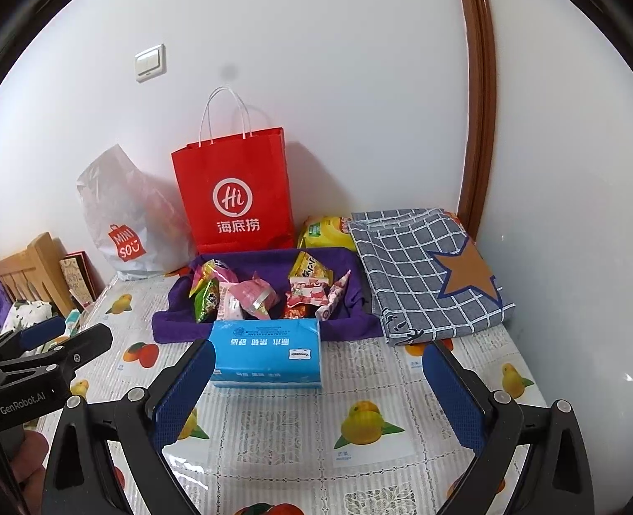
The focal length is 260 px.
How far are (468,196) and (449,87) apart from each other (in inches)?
11.60

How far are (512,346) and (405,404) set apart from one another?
0.757ft

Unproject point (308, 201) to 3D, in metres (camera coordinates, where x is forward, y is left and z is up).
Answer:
(0.620, 0.020, 0.139)

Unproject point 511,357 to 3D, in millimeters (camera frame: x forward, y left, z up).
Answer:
(307, -322, -160)

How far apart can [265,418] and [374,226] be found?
0.443 m

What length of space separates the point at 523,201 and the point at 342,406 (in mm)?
544

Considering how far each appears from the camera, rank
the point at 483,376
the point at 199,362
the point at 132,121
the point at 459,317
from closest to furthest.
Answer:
the point at 199,362 → the point at 483,376 → the point at 459,317 → the point at 132,121

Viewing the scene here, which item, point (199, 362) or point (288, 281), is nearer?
point (199, 362)

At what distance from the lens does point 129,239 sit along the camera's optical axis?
464 millimetres

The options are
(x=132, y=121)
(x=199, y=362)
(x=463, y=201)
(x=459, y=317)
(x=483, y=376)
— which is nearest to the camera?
(x=199, y=362)

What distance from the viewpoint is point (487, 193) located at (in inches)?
21.35

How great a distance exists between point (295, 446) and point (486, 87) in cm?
78.5

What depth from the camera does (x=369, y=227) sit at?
56.1 centimetres

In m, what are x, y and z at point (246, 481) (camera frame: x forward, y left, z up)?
(0.199, 0.081, -0.252)

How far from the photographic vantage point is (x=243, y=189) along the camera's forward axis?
47.6 cm

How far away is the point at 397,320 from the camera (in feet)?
1.166

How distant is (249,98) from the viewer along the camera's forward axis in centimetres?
47.7

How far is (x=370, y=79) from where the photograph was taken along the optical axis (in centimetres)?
46.3

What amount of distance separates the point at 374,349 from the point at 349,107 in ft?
1.628

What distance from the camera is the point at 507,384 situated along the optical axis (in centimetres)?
26.9

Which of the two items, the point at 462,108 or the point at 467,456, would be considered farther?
the point at 462,108

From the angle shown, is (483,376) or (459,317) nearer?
(483,376)

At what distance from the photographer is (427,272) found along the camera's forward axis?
46.3cm
